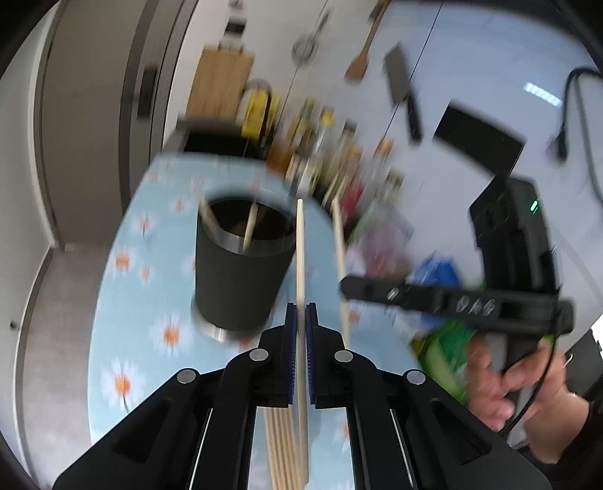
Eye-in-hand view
Compute the depth of the black holder at (x=241, y=271) in camera coordinates.
A: 74.0cm
B: 19.9cm
C: 38.4cm
D: 142.8cm
B
Estimate, in the real 3D scene, the distance from the black holder at (x=241, y=271) to point (x=440, y=177).
A: 18.2cm
B: 38.5cm
B
Give me the direct distance from point (x=294, y=275) to point (x=468, y=257).
A: 14.1cm
B: 6.5cm
C: 30.8cm
D: 67.0cm
C
Say the depth of point (x=440, y=177).
A: 77.7cm
B: 17.3cm
C: 164.8cm
D: 36.6cm
D
what is distance of point (x=294, y=275) to the camera
A: 21.0cm
B: 40.6cm
B
